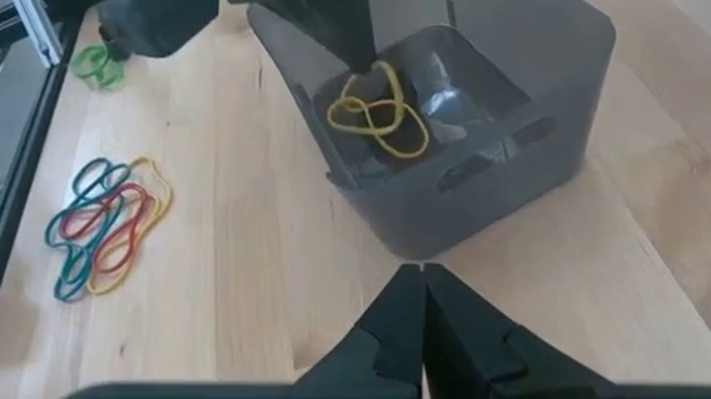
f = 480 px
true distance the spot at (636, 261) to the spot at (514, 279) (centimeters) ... 6
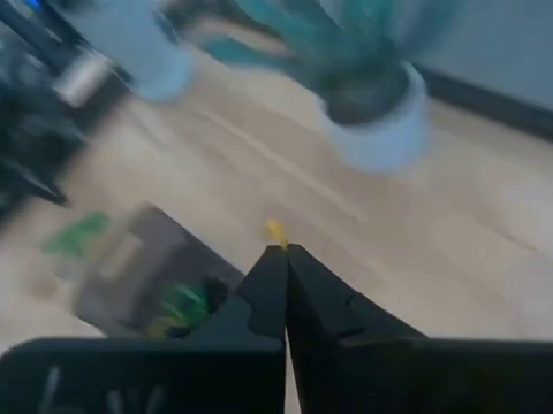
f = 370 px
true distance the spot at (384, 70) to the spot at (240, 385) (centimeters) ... 34
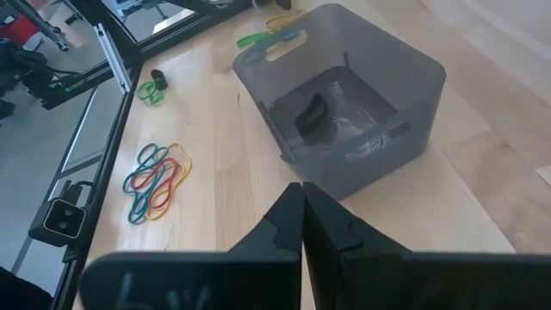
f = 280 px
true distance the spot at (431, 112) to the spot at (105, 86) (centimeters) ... 69
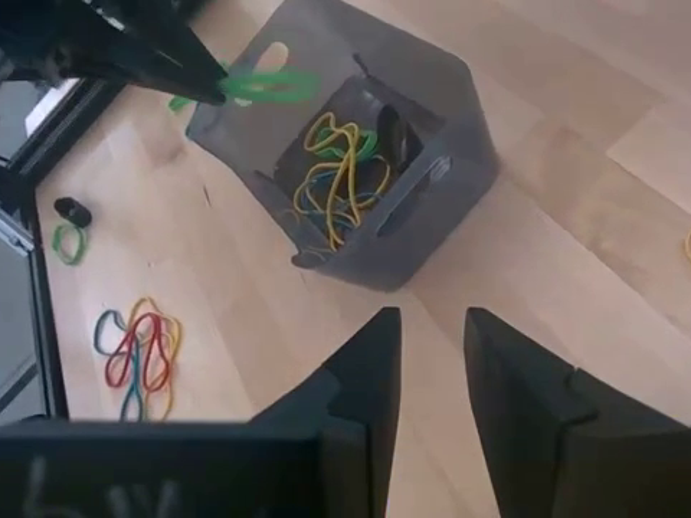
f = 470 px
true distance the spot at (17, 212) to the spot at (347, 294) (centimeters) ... 54
